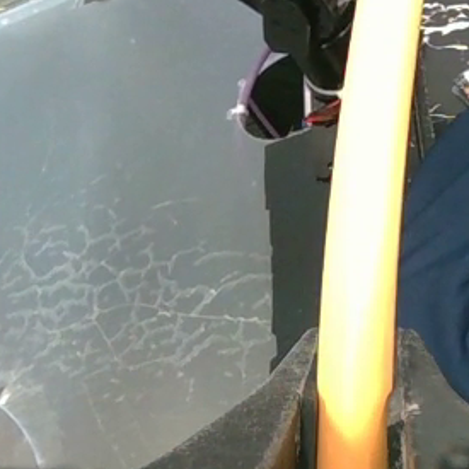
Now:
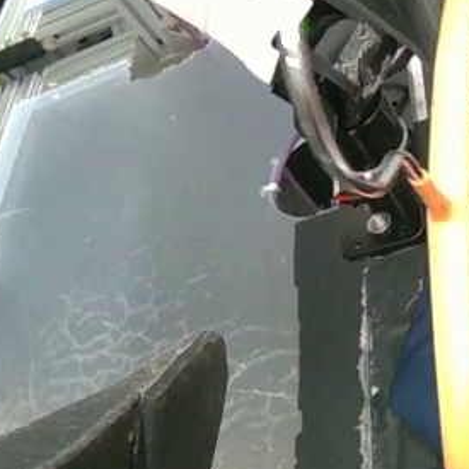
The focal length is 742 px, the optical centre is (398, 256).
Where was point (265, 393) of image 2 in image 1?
[237, 318]
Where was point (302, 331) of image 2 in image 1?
[275, 255]
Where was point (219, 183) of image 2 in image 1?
[182, 107]
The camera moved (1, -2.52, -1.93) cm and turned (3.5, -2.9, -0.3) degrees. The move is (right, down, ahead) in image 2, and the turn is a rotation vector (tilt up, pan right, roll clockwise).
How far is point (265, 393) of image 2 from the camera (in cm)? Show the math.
Match in image 1: (237, 318)
Lens distortion: small
Corrected for the turn = (237, 318) rotated by (-3.5, 2.9, 0.3) degrees = (275, 362)
Disparity in y = 362 − 393 = -31 px
Pixels from centre = 362 − 256 = 106 px
Depth = (focal length × move down − pixels from centre × move ahead) / disparity = (742 × (-2.52) − 106 × (-1.93)) / (-31) = (-1869.84 − (-204.58)) / (-31) = -1665.26 / (-31) = 53.7 cm
